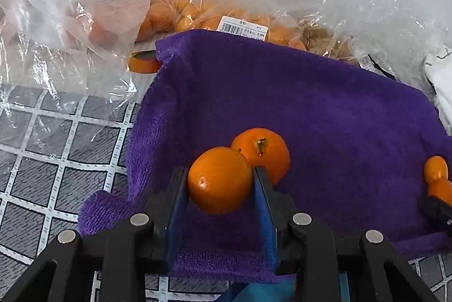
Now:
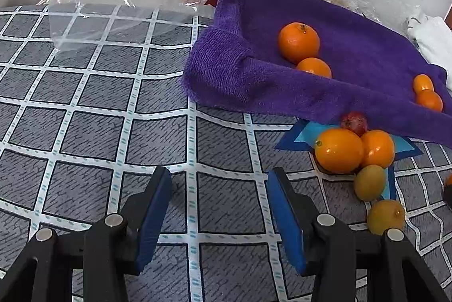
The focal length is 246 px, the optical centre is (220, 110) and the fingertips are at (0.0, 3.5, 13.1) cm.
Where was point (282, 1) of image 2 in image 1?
[257, 65]
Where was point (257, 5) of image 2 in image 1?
[222, 73]
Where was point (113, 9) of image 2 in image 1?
[38, 98]
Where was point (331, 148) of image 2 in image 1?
out of view
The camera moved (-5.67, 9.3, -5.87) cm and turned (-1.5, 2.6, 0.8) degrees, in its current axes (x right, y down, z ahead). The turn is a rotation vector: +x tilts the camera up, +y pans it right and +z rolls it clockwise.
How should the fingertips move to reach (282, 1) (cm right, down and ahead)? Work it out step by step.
In image 1: (257, 65)
Lens distortion: too large to triangulate
Depth ≈ 30.2 cm
Right of the camera ≈ 8.4 cm
Down from the camera ≈ -14.8 cm
Offset = (right, down, depth) - fingertips = (8.4, -14.8, 30.2) - (0.0, 3.5, 13.1) = (8.4, -18.3, 17.1) cm
Would the fingertips close on that exact spot? no
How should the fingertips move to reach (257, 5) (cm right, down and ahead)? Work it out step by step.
In image 1: (222, 73)
Lens distortion: too large to triangulate
Depth ≈ 29.1 cm
Right of the camera ≈ 4.8 cm
Down from the camera ≈ -13.5 cm
Offset = (right, down, depth) - fingertips = (4.8, -13.5, 29.1) - (0.0, 3.5, 13.1) = (4.8, -17.0, 16.0) cm
Would the fingertips close on that exact spot? no
